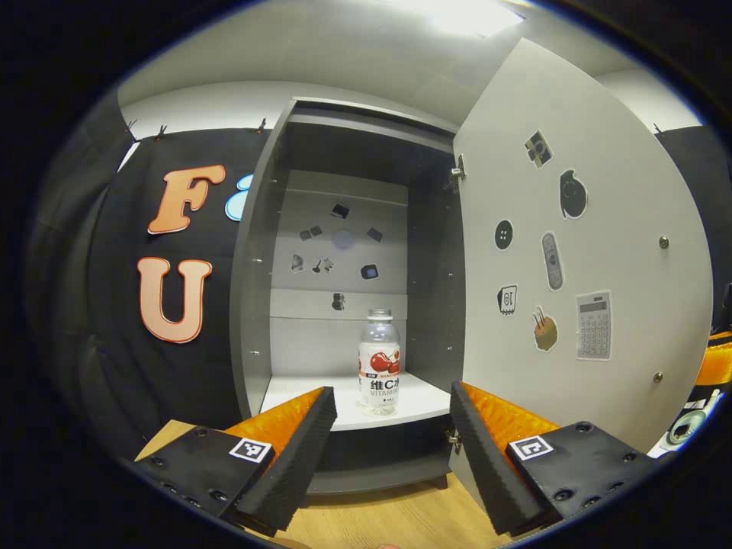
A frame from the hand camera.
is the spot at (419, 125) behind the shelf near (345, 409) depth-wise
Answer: Yes.
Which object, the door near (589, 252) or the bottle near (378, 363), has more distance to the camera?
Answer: The bottle.
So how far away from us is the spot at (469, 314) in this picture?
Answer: 36.7 centimeters.
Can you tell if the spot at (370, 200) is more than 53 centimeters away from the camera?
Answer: Yes.
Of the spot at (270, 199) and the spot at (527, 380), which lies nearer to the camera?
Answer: The spot at (527, 380).
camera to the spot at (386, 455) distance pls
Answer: 41.1 centimeters.
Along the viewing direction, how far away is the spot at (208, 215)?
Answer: 68.3 centimeters.
